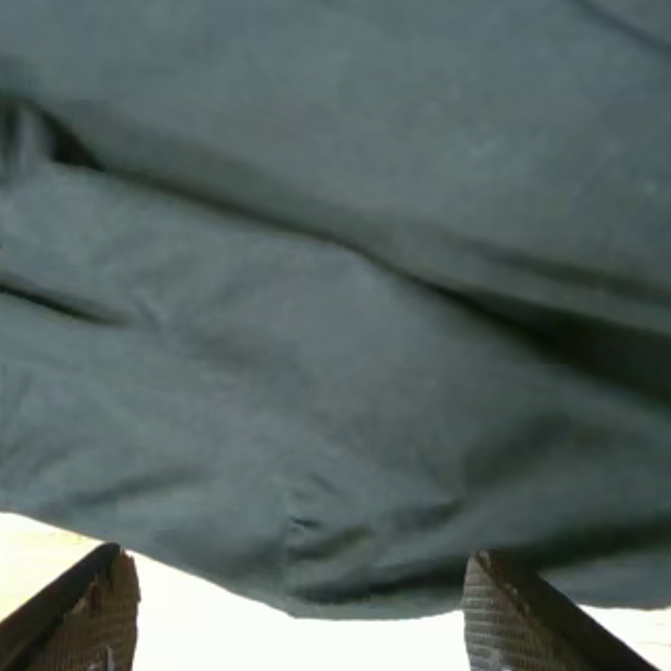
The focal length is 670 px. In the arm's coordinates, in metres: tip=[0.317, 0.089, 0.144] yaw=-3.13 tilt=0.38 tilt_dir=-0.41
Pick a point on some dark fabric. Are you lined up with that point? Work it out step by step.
Dark fabric: pixel (477, 245)
Spot straight below the gripper: (452, 325)
Offset right in the picture ≈ 0.006 m
Offset up in the picture ≈ 0.028 m
Picture right, in the arm's axes = (cos(yaw), sin(yaw)) = (cos(-3.13), sin(-3.13)) = (-1.000, -0.012)
Picture up, in the arm's axes = (-sin(yaw), cos(yaw)) = (0.012, -1.000)
Move = offset right × picture right + offset up × picture up = 0.006 × (-1.000, -0.012) + 0.028 × (0.012, -1.000) = (-0.006, -0.028) m
Target = tip + move = (0.317, 0.089) + (-0.006, -0.028) = (0.311, 0.061) m
Length of the move = √((-0.006)² + (-0.028)²) = 0.029 m
Lined up (within 0.02 m)? 0.029 ≥ 0.02, so no
